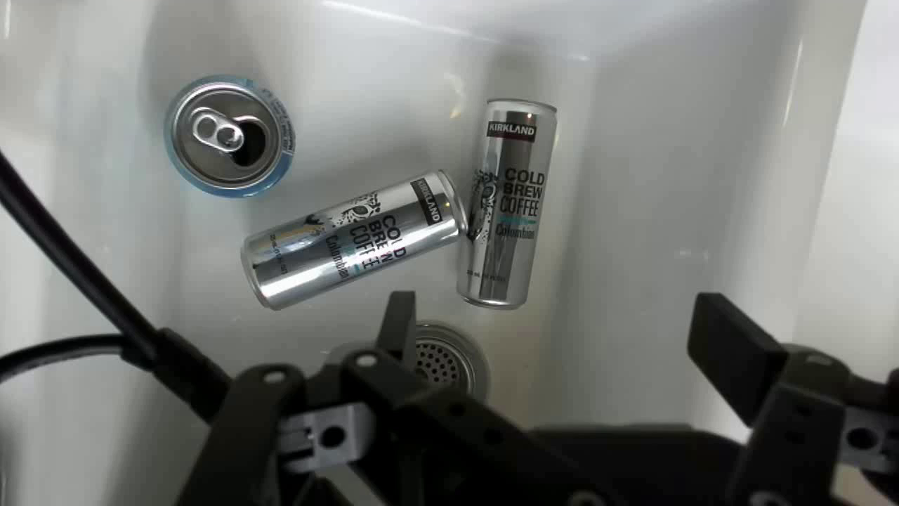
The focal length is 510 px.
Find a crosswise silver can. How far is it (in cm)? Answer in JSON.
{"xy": [355, 238], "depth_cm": 36.3}
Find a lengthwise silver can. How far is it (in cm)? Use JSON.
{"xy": [505, 203], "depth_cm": 38.7}
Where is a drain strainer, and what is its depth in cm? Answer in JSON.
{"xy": [449, 361], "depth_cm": 42.8}
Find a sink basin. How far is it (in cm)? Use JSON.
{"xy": [633, 246], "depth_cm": 36.7}
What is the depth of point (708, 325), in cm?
15.3
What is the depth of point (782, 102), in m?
0.272
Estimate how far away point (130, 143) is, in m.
0.354
